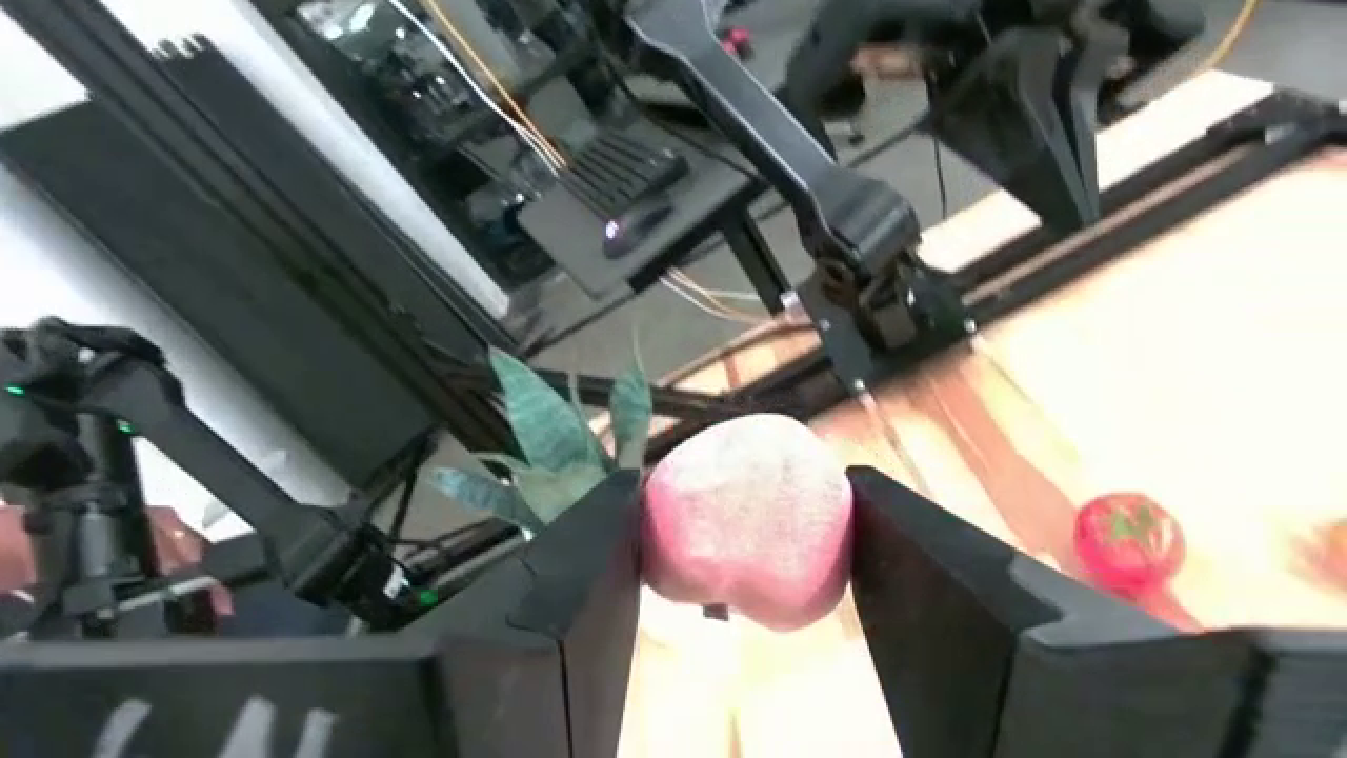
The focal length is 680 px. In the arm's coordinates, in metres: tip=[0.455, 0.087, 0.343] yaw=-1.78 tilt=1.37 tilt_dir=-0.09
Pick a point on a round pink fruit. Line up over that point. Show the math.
Round pink fruit: pixel (750, 516)
Where the gripper would land: (752, 496)
Gap right in the picture ~ 0.003 m
Gap up in the picture ~ -0.013 m
Picture right, in the arm's axes = (cos(yaw), sin(yaw)) = (cos(-1.78), sin(-1.78)) = (-0.208, -0.978)
Picture up, in the arm's axes = (-sin(yaw), cos(yaw)) = (0.978, -0.208)
Move = gap right * picture right + gap up * picture up = 0.003 * (-0.208, -0.978) + (-0.013) * (0.978, -0.208) = (-0.013, 0.000) m
Target = tip + move = (0.455, 0.087) + (-0.013, 0.000) = (0.442, 0.087) m
Distance to move = sqrt((-0.013)**2 + 0.000**2) = 0.013 m
Lined up already (within 0.02 m)? 0.013 < 0.02, so yes
